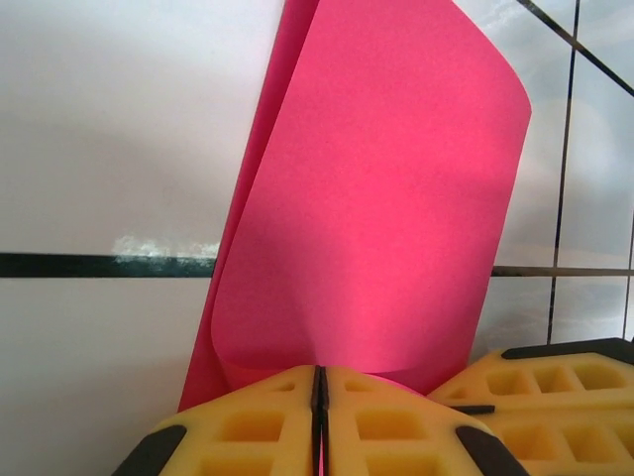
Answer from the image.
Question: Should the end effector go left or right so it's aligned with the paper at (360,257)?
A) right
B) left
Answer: A) right

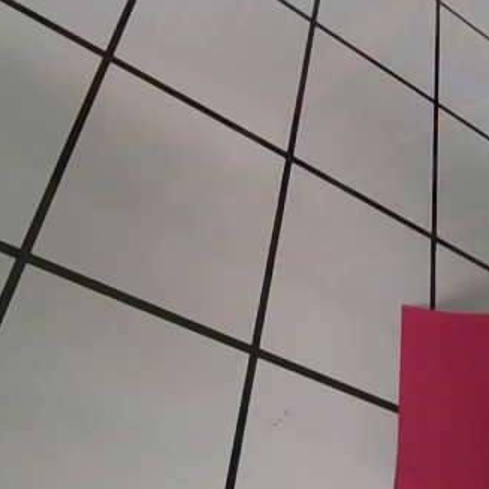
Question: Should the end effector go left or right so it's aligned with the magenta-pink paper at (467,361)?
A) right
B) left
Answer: A) right

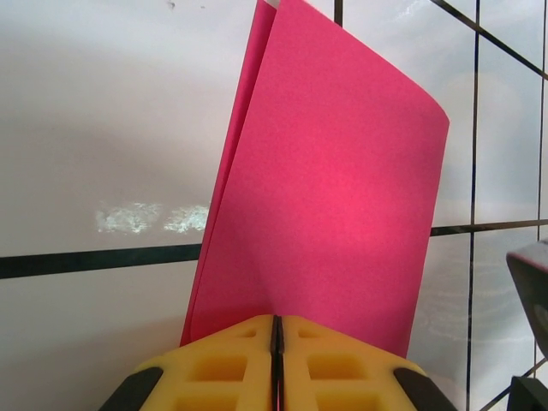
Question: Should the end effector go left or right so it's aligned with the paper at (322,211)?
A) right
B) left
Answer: A) right

